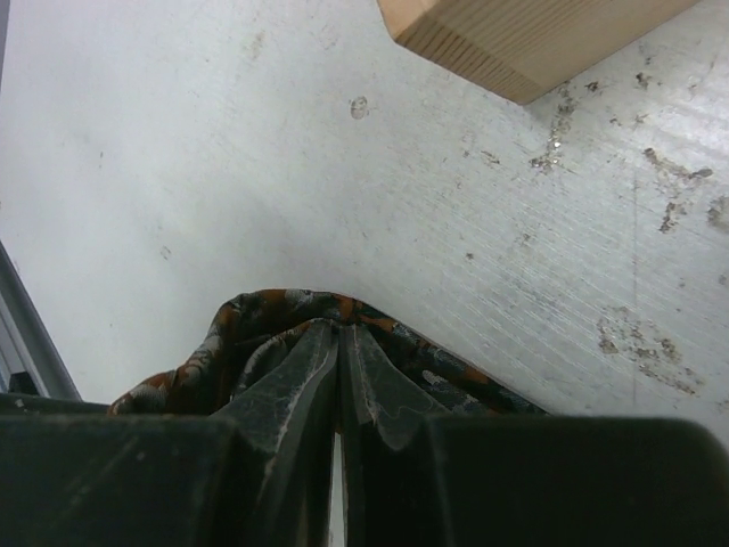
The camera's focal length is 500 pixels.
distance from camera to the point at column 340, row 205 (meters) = 0.159
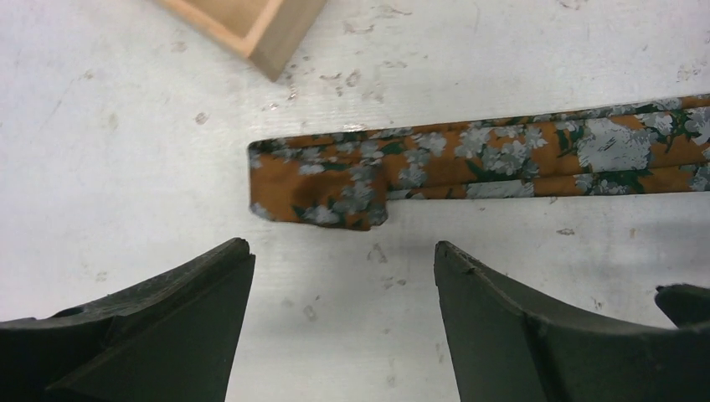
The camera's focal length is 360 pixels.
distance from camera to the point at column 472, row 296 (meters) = 0.099
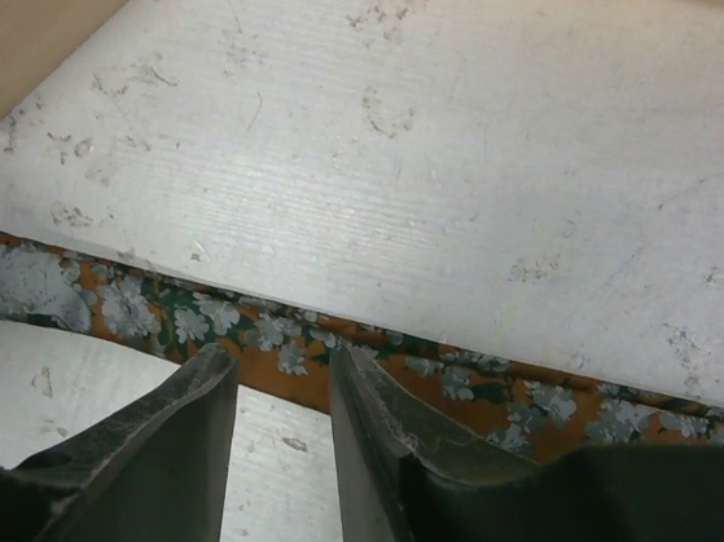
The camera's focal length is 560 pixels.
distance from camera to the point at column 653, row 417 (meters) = 0.219
